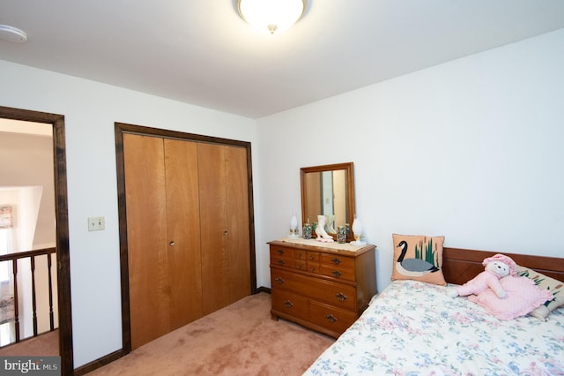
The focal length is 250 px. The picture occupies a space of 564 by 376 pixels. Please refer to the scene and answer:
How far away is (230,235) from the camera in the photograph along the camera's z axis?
3180 mm

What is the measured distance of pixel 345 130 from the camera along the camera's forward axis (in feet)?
8.71

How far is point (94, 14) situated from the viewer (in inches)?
53.5

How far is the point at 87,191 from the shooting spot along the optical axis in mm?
2092

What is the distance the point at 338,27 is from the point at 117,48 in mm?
1468

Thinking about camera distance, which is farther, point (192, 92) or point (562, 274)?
point (192, 92)

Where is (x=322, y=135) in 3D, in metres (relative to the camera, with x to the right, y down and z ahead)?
(0.45, -0.59, 2.84)

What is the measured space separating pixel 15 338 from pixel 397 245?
379cm

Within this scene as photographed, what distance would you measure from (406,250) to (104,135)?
2.80m

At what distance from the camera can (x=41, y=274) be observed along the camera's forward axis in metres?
4.01

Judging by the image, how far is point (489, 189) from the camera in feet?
6.27

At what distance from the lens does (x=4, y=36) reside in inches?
58.6

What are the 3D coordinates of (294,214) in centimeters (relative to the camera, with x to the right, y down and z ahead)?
(16, 33, 309)

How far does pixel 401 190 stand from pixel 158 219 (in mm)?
2370

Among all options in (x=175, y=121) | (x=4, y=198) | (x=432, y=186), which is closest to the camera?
(x=432, y=186)

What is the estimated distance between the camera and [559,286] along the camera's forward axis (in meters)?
1.50

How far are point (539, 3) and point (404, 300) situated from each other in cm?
193

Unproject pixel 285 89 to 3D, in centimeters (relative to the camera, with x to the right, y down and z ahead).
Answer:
(4, -98, 249)

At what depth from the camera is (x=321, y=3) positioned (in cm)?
133

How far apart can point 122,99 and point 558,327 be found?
3450mm

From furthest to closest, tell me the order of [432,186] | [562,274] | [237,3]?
[432,186] > [562,274] > [237,3]

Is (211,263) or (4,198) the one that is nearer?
(211,263)
